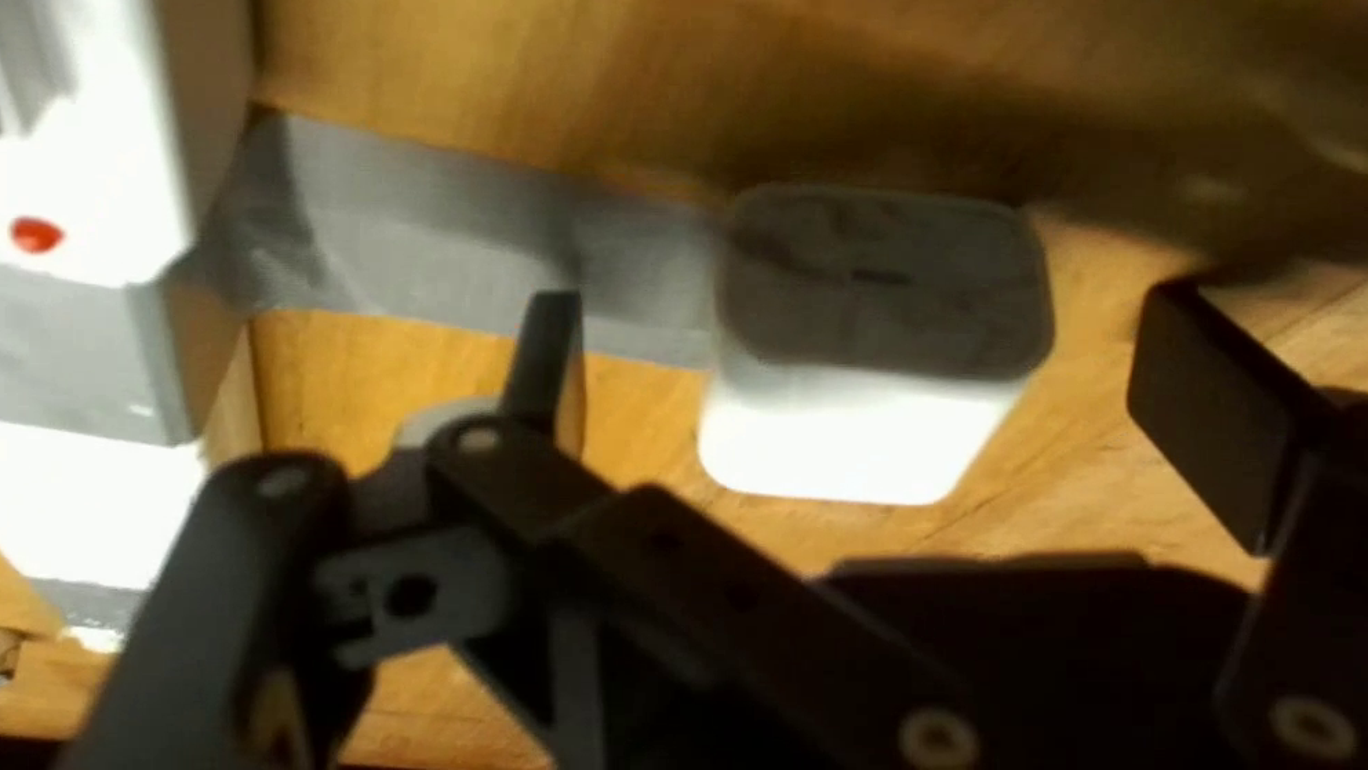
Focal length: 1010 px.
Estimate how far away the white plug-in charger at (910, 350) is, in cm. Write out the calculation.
Actual size ≈ 4.0 cm
Opposite edges: (718, 333), (1041, 362)
Size in pixels = √((1041 - 718)² + (362 - 333)²) = 324 px
Depth = focal length × actual size / size in pixels = 1010 × 4.0 / 324 = 12.5 cm
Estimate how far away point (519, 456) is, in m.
0.11
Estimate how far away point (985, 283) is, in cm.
12.9
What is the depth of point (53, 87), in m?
0.09
